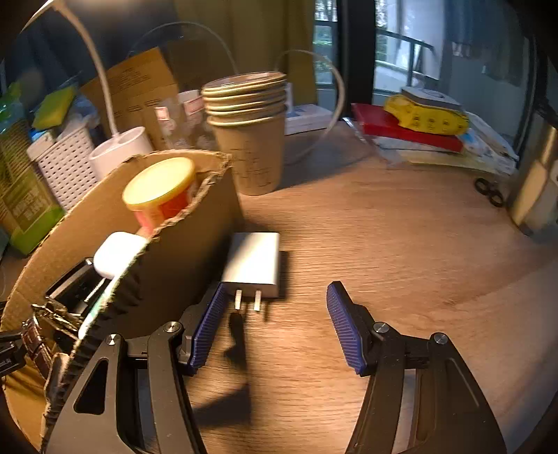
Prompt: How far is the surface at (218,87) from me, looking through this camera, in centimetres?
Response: 13.3cm.

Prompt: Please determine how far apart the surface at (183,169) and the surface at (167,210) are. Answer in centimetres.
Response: 3.0cm.

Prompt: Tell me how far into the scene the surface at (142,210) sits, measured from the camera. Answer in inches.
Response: 4.6in.

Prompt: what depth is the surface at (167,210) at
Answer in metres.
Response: 0.123m.

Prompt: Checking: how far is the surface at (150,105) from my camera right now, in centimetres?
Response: 20.8cm.

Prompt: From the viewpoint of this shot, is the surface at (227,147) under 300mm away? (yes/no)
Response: Yes.

